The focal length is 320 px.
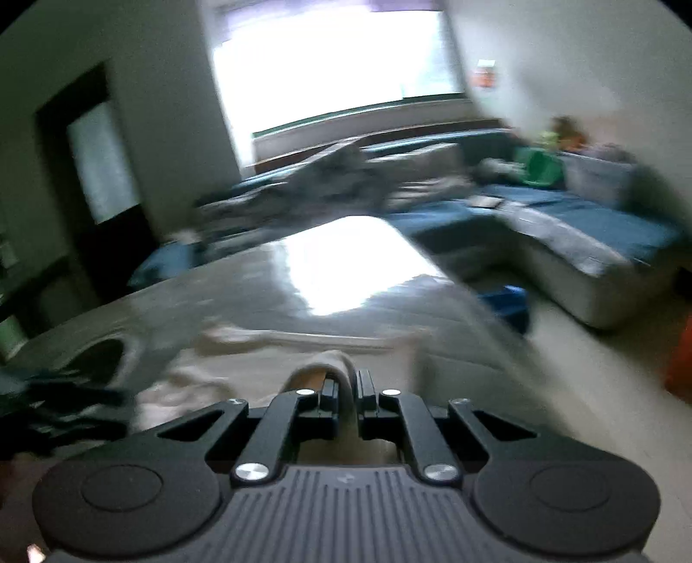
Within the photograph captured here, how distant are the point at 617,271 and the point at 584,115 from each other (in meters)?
1.107

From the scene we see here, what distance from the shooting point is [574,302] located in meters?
1.095

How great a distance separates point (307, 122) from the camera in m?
2.421

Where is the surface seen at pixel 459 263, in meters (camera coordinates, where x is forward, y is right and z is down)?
(1.548, 0.565, -0.186)

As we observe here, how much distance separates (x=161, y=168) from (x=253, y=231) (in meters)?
0.887

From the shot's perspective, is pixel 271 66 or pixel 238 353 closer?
pixel 238 353

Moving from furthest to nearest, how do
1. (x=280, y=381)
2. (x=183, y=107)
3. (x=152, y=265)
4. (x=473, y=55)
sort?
(x=473, y=55), (x=183, y=107), (x=152, y=265), (x=280, y=381)

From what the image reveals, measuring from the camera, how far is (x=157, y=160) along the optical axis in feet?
5.803

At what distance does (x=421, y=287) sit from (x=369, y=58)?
277.4cm

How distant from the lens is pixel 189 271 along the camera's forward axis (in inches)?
27.09

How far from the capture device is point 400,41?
2.134 metres

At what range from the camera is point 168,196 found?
6.224ft

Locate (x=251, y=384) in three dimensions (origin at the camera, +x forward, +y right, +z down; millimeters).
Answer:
(307, -97, 85)

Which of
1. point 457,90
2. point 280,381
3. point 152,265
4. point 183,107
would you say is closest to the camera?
point 280,381

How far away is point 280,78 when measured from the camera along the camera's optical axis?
2229 mm

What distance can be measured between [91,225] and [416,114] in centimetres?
295.3

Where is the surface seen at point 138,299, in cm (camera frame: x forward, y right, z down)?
(63.1, -48.5, -0.3)

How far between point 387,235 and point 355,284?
6.81 inches

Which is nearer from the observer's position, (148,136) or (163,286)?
(163,286)

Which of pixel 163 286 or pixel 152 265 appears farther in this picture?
pixel 152 265

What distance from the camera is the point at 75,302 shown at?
2.031 m

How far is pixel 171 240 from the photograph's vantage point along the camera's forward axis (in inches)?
67.66

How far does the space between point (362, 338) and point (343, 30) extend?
293.2cm
